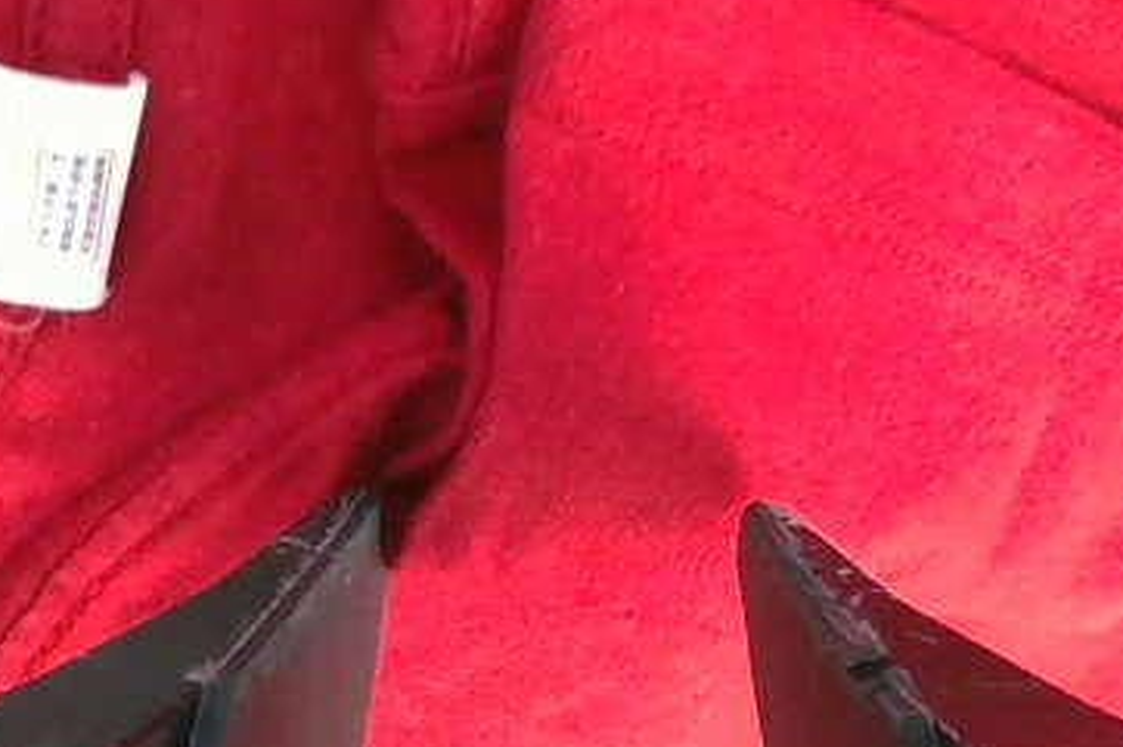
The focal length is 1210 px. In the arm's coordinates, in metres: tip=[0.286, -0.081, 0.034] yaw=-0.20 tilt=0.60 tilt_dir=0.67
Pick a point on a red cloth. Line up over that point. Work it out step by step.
Red cloth: at (950, 94)
Spot straight below the gripper: (529, 498)
Error right in the image ≈ 0.056 m
Error up in the image ≈ 0.049 m
Image right, in the arm's axes = (cos(yaw), sin(yaw)) = (cos(-0.20), sin(-0.20)) = (0.980, -0.199)
Image up, in the arm's axes = (-sin(yaw), cos(yaw)) = (0.199, 0.980)
Move = error right × image right + error up × image up = 0.056 × (0.980, -0.199) + 0.049 × (0.199, 0.980) = (0.065, 0.037) m
New position = tip + move = (0.286, -0.081) + (0.065, 0.037) = (0.351, -0.044) m
Distance to move = √(0.065² + 0.037²) = 0.075 m
Already lined up (within 0.02 m)? 0.075 ≥ 0.02, so no
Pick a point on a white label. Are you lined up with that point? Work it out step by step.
White label: at (26, 156)
Spot straight below the gripper: (529, 498)
Error right in the image ≈ -0.054 m
Error up in the image ≈ 0.048 m
Image right, in the arm's axes = (cos(yaw), sin(yaw)) = (cos(-0.20), sin(-0.20)) = (0.980, -0.199)
Image up, in the arm's axes = (-sin(yaw), cos(yaw)) = (0.199, 0.980)
Move = error right × image right + error up × image up = -0.054 × (0.980, -0.199) + 0.048 × (0.199, 0.980) = (-0.043, 0.058) m
New position = tip + move = (0.286, -0.081) + (-0.043, 0.058) = (0.243, -0.023) m
Distance to move = √((-0.043)² + 0.058²) = 0.072 m
Lined up (within 0.02 m)? 0.072 ≥ 0.02, so no
